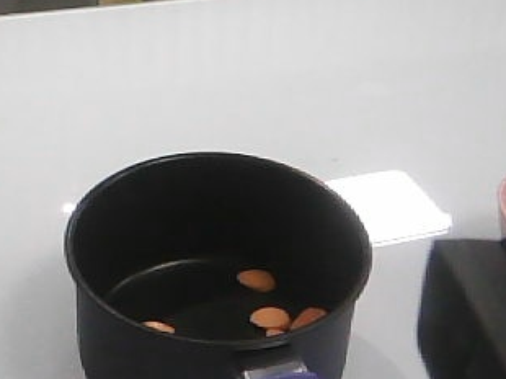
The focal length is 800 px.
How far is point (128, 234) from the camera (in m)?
0.51
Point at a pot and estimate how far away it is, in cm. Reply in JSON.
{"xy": [160, 240], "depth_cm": 53.1}
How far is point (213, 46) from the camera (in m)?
0.86
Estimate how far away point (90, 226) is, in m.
0.47
